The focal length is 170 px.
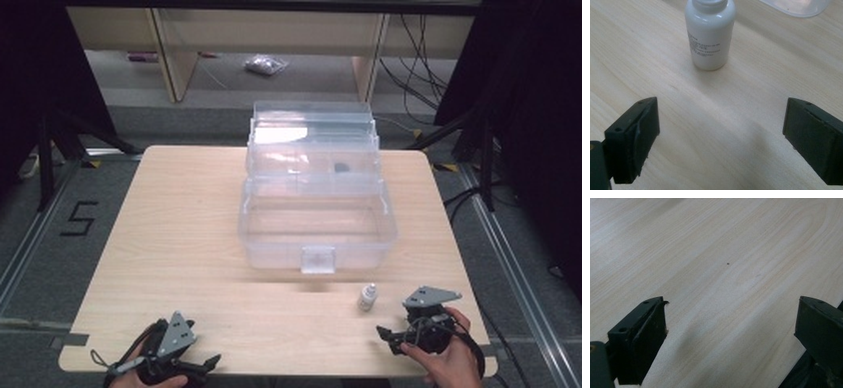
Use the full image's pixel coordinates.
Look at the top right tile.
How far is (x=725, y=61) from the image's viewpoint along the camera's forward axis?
139 millimetres

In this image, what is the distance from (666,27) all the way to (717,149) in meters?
0.12

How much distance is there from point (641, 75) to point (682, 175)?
0.274 ft

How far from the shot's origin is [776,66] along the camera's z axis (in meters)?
0.14

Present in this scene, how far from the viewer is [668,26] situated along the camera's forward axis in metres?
0.16

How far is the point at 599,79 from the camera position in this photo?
136 millimetres

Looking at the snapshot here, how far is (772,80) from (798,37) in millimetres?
51

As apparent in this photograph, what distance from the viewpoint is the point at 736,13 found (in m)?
0.17

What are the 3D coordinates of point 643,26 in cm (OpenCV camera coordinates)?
(-6.9, -6.5, 15.7)

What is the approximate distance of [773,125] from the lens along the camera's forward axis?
0.416ft

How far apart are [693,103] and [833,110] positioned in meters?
0.10

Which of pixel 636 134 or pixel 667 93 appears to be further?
pixel 667 93

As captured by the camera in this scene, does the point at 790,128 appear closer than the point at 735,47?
Yes

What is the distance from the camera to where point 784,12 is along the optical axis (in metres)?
0.17

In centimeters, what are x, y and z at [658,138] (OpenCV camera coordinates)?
(-4.2, 3.1, 12.0)

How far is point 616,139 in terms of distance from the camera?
0.06 m

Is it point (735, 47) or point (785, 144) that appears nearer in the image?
point (785, 144)
